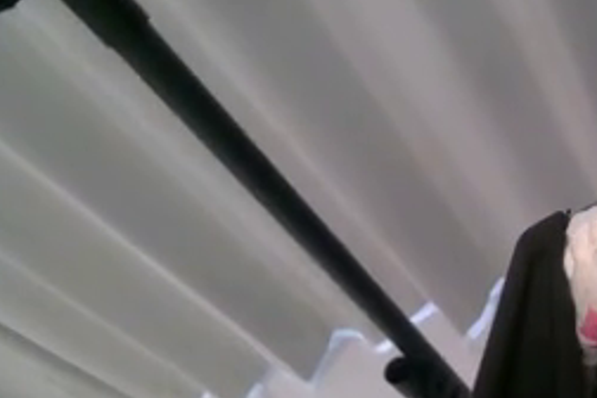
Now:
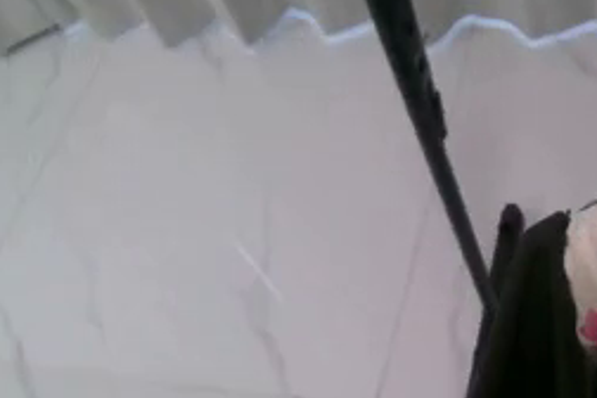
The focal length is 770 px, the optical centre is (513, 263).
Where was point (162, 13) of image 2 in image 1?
[220, 381]
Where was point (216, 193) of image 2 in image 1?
out of view
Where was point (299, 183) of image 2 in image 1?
out of view
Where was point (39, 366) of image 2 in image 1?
out of view
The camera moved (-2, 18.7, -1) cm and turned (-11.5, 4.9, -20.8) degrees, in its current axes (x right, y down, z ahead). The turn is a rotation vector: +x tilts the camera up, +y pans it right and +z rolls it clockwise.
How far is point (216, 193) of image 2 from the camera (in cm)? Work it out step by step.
In image 1: out of view, so can't triangulate
Estimated depth ≈ 140.4 cm
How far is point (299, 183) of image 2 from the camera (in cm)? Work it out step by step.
In image 1: out of view, so can't triangulate
Estimated depth ≈ 139.7 cm
